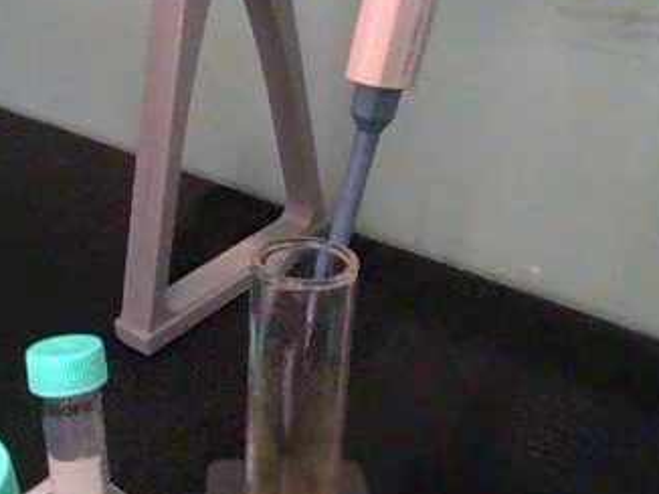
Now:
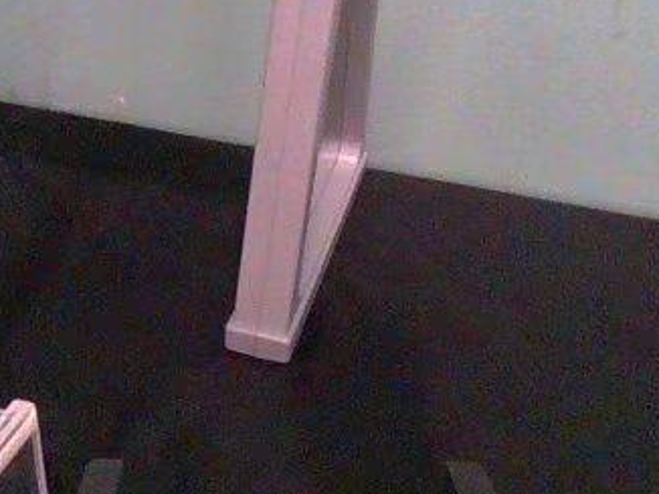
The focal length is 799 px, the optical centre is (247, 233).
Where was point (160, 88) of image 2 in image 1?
[582, 267]
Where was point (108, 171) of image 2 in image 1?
[521, 357]
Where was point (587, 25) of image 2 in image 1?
out of view
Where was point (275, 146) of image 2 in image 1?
out of view
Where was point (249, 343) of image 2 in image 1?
out of view
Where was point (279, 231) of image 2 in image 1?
out of view
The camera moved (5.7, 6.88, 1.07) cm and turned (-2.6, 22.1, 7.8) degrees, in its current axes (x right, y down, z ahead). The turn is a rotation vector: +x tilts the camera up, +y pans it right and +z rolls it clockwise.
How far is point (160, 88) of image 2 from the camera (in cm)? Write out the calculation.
Same point in image 1: (582, 267)
Lens distortion: small
Without the rotation = (582, 267) rotated by (2.6, -22.1, -7.8) degrees = (256, 207)
Parallax in y = 207 − 88 = 119 px
Pixels from centre = 207 − 233 = -26 px
Depth = (focal length × move down − pixels from centre × move ahead) / parallax = (799 × 6.88 − (-26) × 1.07) / 119 = (5497.12 − (-27.82)) / 119 = 5524.94 / 119 = 46.4 cm
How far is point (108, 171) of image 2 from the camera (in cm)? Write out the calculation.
Same point in image 1: (521, 357)
Lens distortion: small
Without the rotation = (521, 357) rotated by (2.6, -22.1, -7.8) degrees = (214, 298)
Parallax in y = 298 − 171 = 127 px
Pixels from centre = 298 − 233 = 65 px
Depth = (focal length × move down − pixels from centre × move ahead) / parallax = (799 × 6.88 − 65 × 1.07) / 127 = (5497.12 − 69.55) / 127 = 5427.57 / 127 = 42.7 cm
